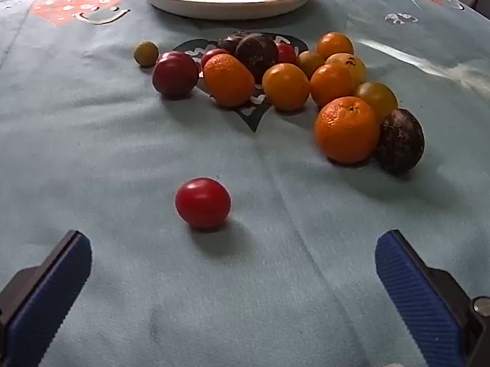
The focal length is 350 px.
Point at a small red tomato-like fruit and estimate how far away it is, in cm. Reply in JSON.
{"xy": [201, 202], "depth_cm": 18.6}
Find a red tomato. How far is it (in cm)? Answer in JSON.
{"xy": [287, 54], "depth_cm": 31.8}
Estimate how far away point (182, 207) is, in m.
0.188
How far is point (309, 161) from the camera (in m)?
0.237
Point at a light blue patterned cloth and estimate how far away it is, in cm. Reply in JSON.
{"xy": [236, 363], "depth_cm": 12.6}
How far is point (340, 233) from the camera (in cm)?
18.9
